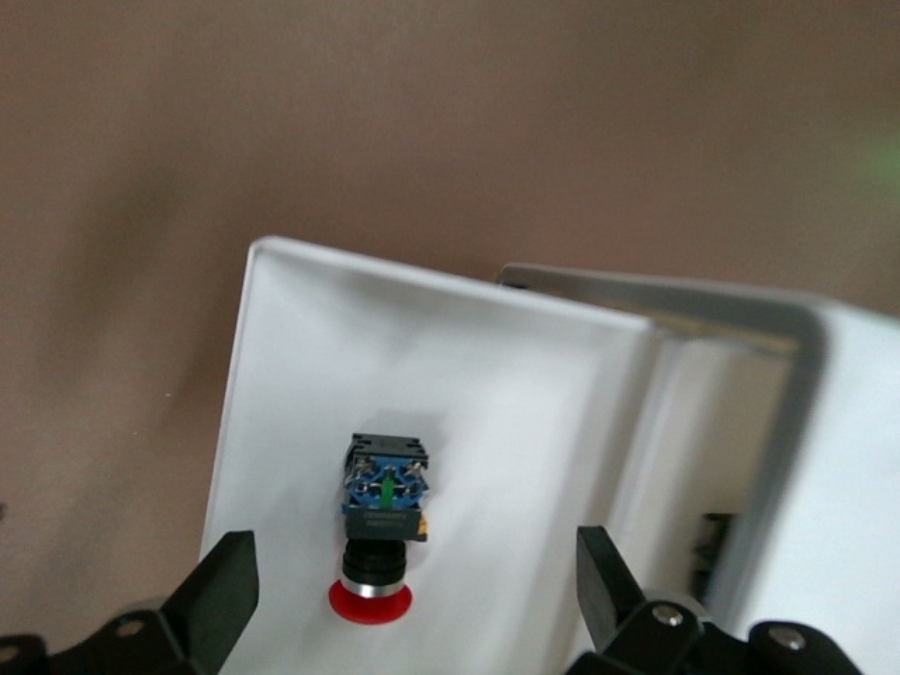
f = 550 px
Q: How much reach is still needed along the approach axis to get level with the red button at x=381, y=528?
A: Around 60 millimeters forward.
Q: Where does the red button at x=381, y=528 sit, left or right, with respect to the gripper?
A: Left!
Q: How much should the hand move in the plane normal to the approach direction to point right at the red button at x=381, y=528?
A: You'd move 18 millimeters left and 26 millimeters down.
